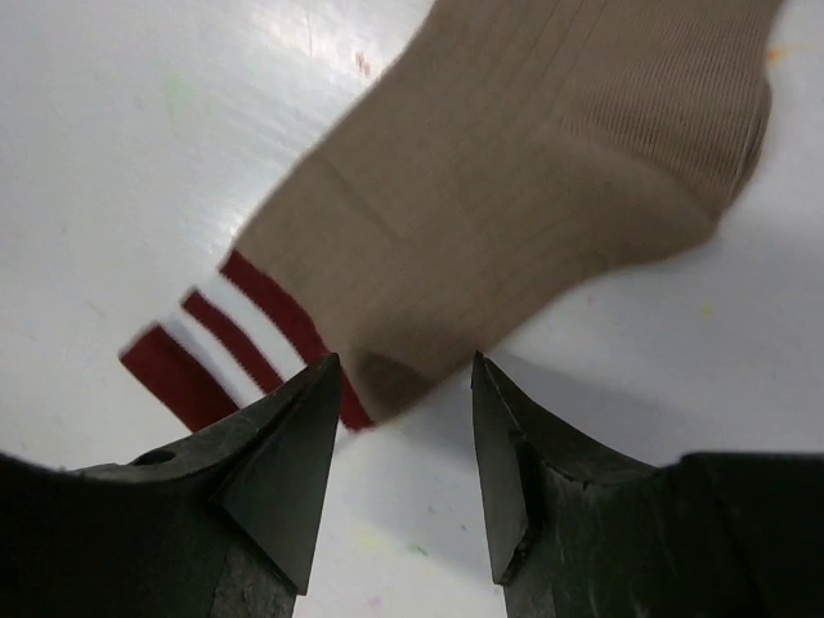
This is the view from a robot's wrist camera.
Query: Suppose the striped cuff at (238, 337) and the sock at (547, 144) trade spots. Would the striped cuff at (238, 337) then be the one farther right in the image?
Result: Yes.
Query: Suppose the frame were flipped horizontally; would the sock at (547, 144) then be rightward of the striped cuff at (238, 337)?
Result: No.
